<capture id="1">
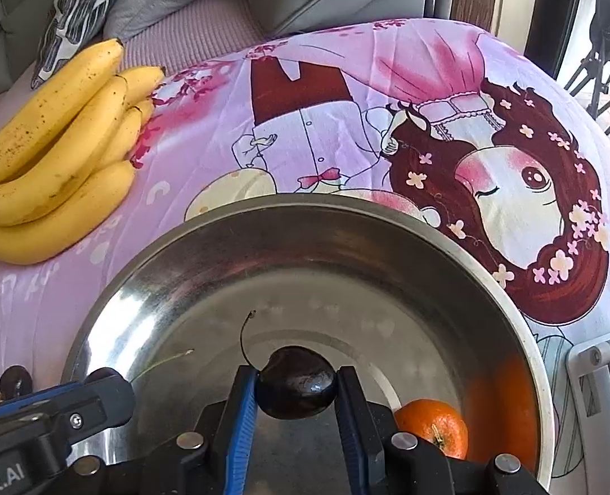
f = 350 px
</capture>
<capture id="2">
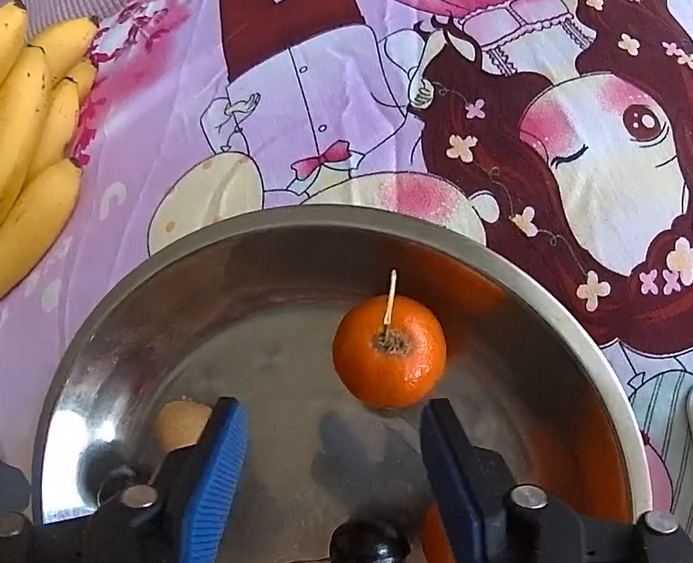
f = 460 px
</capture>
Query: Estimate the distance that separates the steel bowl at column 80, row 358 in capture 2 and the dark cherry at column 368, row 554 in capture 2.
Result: 14 centimeters
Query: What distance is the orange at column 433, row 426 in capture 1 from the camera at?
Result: 12 centimeters
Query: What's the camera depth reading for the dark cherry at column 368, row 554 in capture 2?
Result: 13 centimeters
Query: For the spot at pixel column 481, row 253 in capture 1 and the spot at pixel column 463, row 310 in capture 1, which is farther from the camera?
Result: the spot at pixel column 481, row 253 in capture 1
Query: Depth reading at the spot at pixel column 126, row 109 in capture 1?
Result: 25 centimeters
